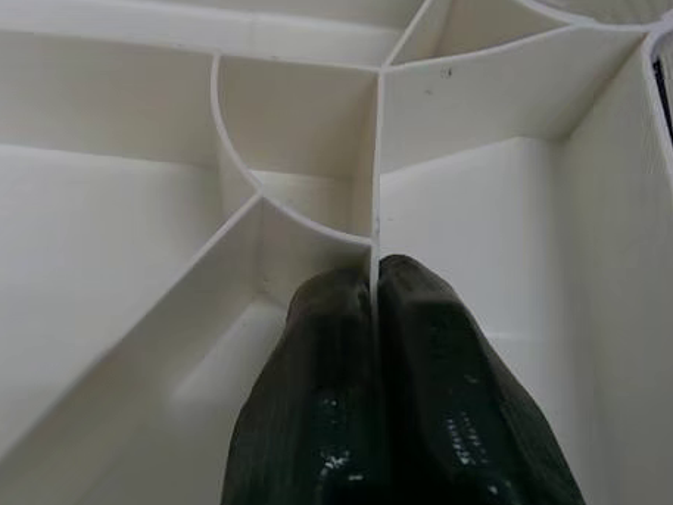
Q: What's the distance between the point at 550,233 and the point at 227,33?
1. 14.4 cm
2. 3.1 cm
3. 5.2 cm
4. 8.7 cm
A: 4.
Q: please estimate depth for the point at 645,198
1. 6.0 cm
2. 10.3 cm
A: 2.
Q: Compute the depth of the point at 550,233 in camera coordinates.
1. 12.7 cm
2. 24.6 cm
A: 1.
